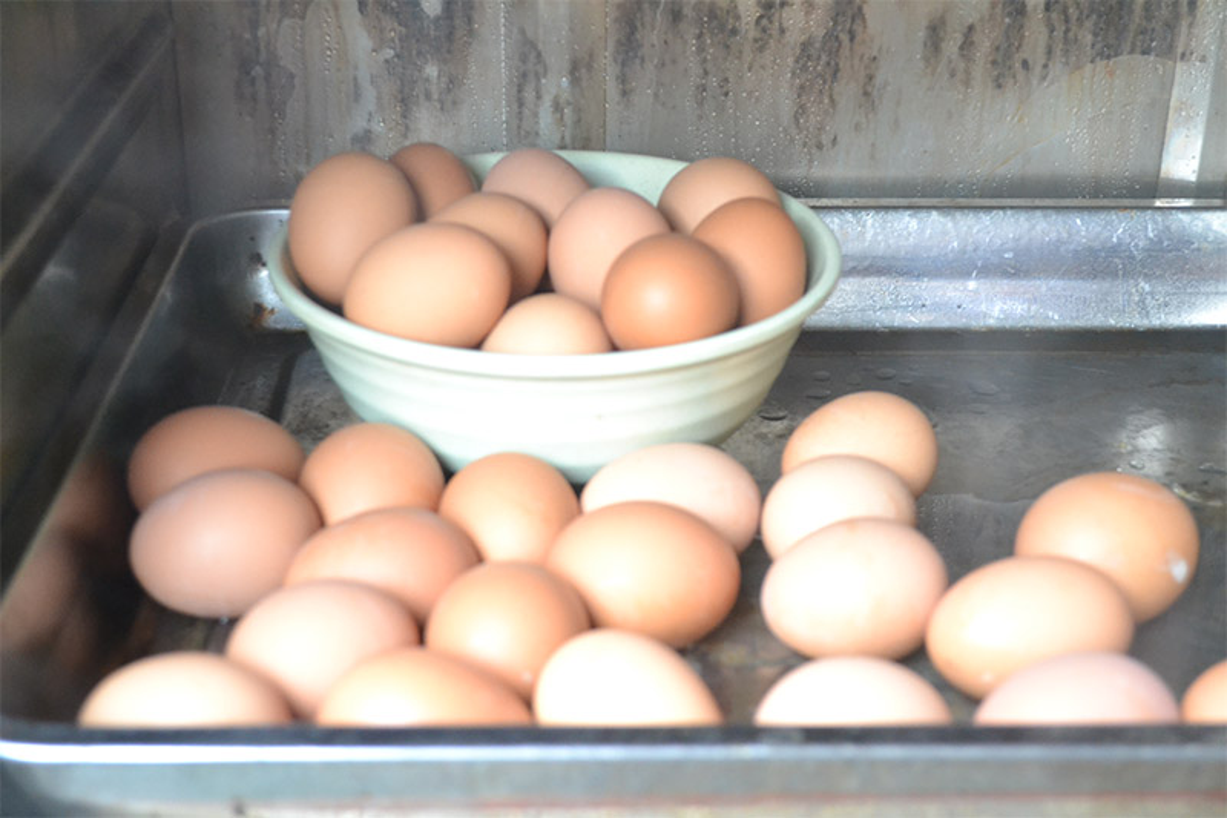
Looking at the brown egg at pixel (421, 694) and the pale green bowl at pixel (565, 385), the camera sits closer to the brown egg.
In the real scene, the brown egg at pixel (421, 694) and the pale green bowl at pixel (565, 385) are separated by 0.14 m, point to point.
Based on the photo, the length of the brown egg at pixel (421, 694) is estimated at 0.05 m.
